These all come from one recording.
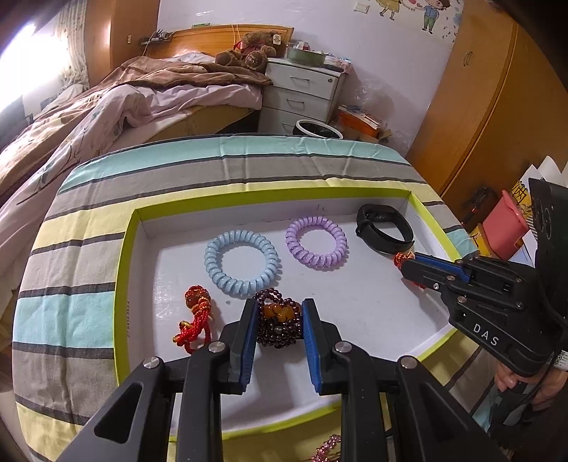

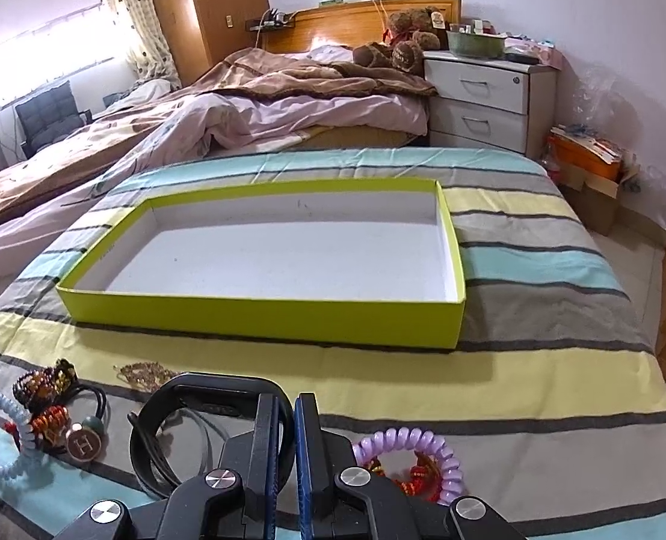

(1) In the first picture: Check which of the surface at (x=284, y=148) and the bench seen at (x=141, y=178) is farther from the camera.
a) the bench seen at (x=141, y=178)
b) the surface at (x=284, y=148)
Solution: b
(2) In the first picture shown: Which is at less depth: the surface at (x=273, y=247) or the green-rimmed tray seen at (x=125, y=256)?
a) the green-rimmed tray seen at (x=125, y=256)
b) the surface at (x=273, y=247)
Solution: a
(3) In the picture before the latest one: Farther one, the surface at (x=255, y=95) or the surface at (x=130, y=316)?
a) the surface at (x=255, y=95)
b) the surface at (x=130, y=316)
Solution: a
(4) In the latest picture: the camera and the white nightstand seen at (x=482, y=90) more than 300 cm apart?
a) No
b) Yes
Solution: a
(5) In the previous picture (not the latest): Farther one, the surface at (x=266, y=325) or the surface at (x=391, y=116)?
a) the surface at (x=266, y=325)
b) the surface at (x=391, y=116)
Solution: b
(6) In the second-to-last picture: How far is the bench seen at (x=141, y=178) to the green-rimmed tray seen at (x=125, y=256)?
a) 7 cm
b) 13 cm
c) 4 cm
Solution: b
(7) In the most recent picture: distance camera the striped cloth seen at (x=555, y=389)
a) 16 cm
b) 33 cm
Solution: a
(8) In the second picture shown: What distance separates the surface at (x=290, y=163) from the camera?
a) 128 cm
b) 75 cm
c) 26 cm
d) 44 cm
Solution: d
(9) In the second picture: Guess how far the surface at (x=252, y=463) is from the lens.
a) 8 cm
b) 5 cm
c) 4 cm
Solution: a
